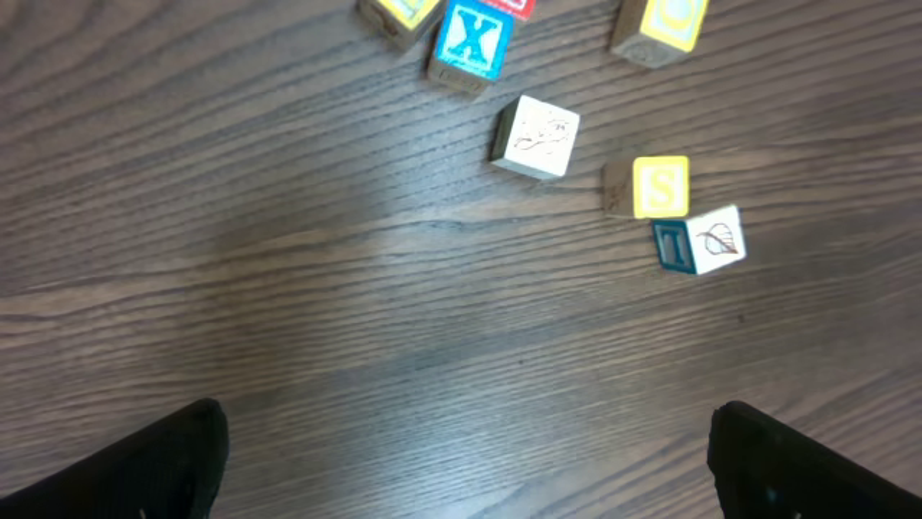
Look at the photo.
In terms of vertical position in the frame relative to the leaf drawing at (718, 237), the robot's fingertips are further down.
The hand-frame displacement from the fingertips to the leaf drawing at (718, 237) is 0.132 metres to the right, 0.023 metres down and 0.150 metres forward.
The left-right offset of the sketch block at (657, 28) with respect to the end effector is 0.093 metres to the right.
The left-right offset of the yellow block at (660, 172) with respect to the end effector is 0.098 metres to the right.
